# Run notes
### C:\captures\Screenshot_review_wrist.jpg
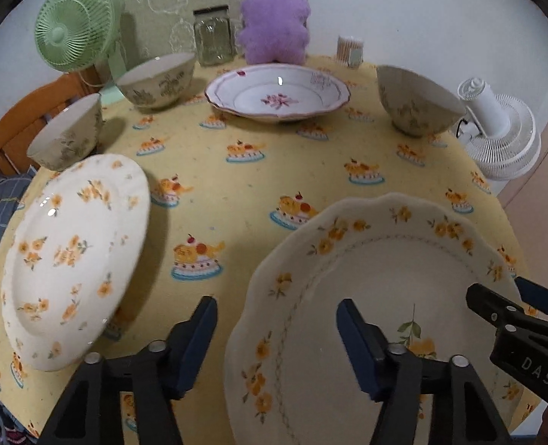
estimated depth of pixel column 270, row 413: 3 inches
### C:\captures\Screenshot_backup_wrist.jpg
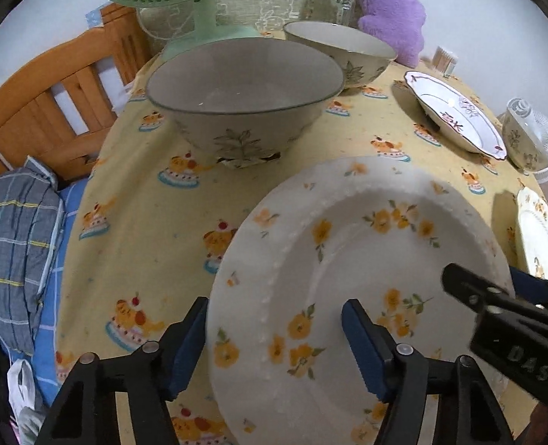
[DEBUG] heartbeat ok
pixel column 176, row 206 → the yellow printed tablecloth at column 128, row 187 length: 2 inches
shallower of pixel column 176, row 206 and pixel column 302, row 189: pixel column 302, row 189
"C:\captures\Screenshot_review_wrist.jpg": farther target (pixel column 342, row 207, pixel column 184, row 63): pixel column 184, row 63
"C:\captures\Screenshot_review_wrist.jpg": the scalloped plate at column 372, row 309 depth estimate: 5 inches
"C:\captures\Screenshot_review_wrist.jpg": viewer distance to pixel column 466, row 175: 9 inches
